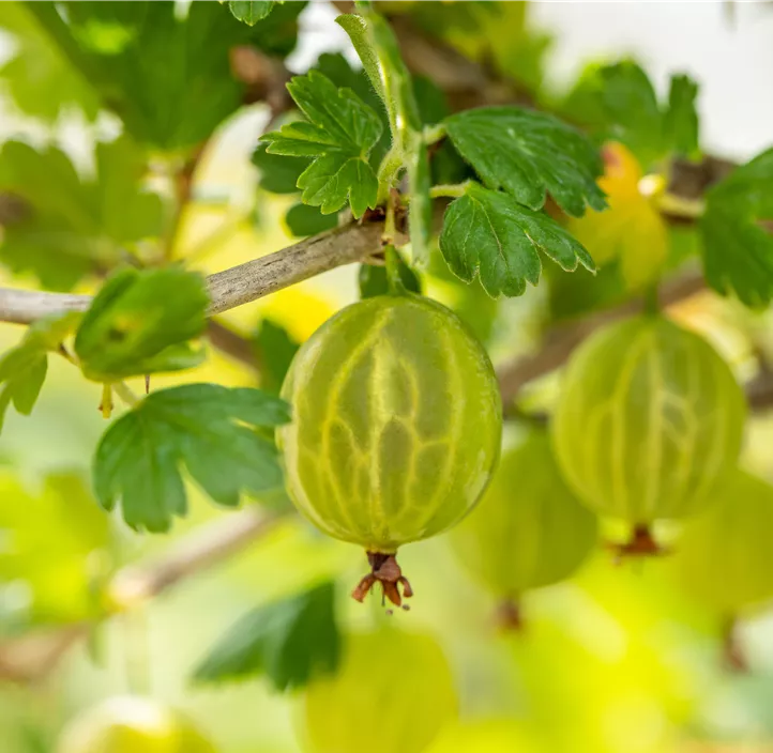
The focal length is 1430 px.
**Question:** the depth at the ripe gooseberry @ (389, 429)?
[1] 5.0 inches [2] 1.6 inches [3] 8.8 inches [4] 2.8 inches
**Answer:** 1

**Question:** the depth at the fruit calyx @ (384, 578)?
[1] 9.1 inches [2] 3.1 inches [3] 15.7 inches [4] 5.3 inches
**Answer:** 4

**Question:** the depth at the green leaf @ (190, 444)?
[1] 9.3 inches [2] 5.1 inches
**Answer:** 2

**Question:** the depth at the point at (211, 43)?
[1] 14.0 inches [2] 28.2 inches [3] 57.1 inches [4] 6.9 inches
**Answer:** 4

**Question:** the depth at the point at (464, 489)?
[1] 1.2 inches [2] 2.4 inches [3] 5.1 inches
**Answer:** 3

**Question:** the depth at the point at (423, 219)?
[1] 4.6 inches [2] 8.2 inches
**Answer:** 1

